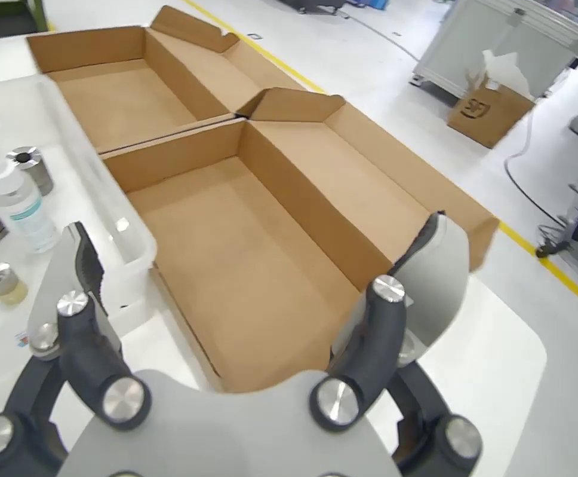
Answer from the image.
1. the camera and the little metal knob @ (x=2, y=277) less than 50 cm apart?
Yes.
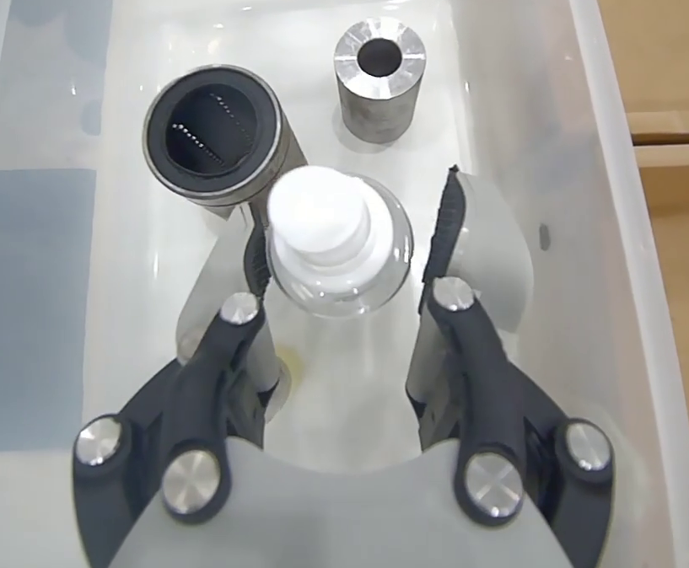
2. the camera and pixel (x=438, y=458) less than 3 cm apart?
No.
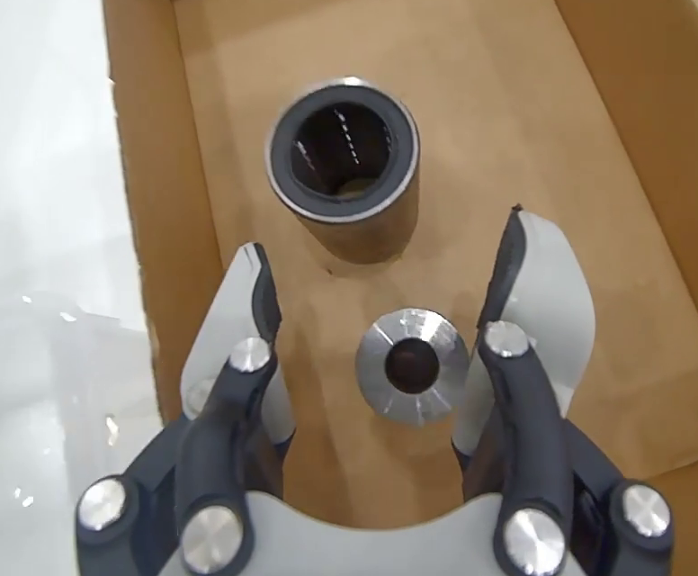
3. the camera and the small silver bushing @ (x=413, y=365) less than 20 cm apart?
Yes.
